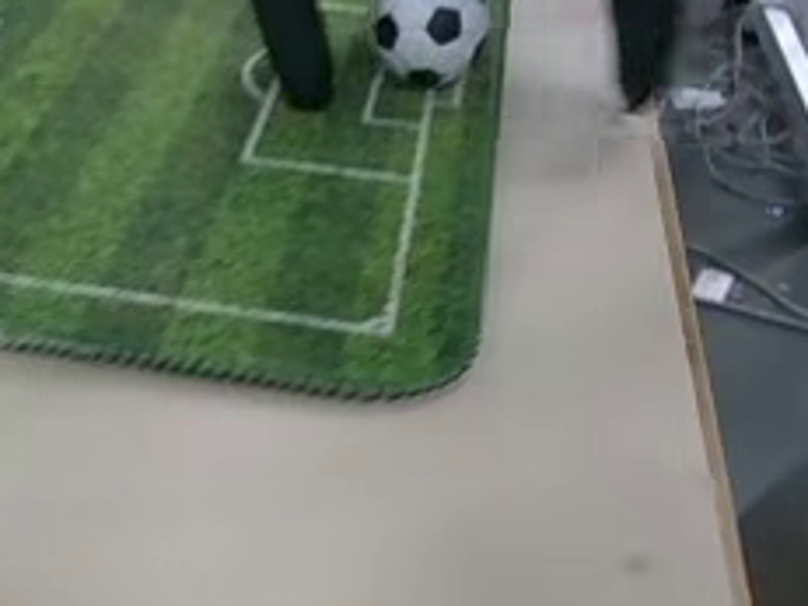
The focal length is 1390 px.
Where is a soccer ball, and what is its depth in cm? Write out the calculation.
Pixel: (428, 26)
Endpoints: (376, 28), (487, 28)
Apparent span = 487 - 376 = 111 px
True span ≈ 2.2 cm
Distance = focal length · true span / apparent span = 1390 · 2.2 / 111 = 27.5 cm
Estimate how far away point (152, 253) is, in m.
0.213
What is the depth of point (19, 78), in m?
0.261
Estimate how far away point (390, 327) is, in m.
0.200
